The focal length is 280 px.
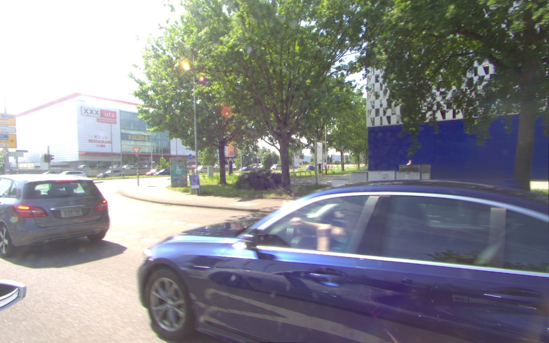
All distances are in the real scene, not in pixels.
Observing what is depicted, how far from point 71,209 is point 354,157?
78.7m

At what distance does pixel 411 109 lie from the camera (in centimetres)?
1307

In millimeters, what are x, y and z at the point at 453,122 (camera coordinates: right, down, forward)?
(14699, -4275, 23148)

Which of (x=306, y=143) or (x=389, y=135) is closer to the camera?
(x=389, y=135)

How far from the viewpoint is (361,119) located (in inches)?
1846

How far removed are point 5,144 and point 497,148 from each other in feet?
131

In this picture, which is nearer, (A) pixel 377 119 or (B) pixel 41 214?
(B) pixel 41 214

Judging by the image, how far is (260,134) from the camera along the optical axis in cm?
2914

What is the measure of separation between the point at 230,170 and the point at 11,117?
22679mm

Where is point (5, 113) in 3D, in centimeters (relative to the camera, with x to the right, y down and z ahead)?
(-2262, -511, 2360)

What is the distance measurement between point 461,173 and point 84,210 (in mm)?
12126

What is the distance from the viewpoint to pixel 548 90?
29.5 feet

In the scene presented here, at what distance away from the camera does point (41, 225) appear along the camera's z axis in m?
5.29

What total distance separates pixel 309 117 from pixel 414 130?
20.0 feet

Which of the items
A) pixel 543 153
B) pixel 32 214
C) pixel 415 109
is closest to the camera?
pixel 32 214

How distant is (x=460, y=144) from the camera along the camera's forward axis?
22.9m

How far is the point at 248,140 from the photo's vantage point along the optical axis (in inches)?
1190

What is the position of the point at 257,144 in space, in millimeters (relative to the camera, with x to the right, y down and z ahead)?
(-1865, -3389, 30294)

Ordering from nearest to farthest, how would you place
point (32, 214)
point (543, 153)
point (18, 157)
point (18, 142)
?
point (32, 214) → point (543, 153) → point (18, 142) → point (18, 157)

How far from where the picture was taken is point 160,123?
23137 mm

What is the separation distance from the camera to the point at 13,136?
78.6 ft

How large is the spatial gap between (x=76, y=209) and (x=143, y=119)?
19449mm

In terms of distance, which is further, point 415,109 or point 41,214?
point 415,109
